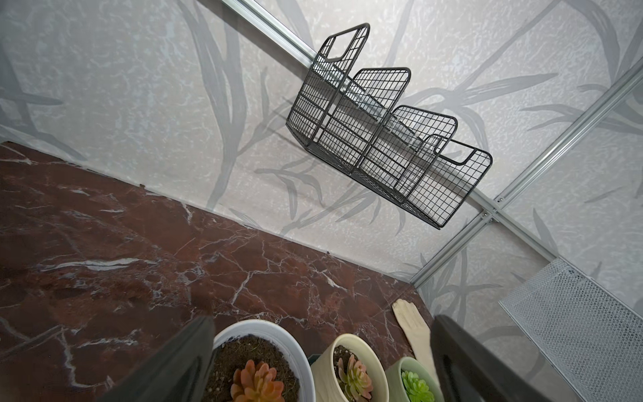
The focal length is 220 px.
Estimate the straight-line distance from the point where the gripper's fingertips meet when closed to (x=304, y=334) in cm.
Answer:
39.6

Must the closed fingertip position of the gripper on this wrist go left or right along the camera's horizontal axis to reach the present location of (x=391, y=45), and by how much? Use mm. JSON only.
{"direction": "right", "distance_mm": 146}

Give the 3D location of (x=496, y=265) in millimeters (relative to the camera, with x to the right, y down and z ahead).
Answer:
(571, 199, 729)

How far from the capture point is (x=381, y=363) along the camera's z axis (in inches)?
19.61

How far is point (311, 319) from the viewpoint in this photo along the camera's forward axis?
0.475 m

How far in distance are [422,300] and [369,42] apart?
79.1 cm

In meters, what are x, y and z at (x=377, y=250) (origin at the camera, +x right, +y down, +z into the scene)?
(0.201, 0.164, 0.790)

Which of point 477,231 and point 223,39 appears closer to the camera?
point 223,39

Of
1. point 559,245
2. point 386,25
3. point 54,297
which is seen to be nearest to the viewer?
point 54,297

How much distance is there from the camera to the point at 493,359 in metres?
0.068

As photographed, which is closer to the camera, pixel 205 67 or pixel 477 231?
pixel 205 67

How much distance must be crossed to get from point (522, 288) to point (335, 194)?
0.539 meters

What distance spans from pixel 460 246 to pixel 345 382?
0.699 metres

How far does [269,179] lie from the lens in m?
0.564

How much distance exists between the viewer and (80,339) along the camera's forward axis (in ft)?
0.860

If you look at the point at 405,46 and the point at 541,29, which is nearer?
the point at 405,46

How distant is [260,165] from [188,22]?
10.64 inches

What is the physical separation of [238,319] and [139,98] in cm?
41.8

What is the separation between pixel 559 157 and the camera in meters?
0.686

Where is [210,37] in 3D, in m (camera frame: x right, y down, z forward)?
(-0.192, -0.267, 0.394)

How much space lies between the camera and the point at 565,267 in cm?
54.7

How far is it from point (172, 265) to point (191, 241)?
0.065 meters

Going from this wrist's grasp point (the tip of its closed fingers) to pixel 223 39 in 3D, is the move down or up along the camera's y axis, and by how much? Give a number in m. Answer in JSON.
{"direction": "up", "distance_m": 0.318}

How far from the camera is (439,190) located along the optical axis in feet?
2.240

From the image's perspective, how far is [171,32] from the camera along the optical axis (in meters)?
0.380

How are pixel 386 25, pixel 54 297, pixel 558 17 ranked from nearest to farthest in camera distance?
pixel 54 297, pixel 386 25, pixel 558 17

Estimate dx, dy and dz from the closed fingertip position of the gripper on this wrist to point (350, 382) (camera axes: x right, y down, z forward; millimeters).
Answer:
(43, 192, 224)
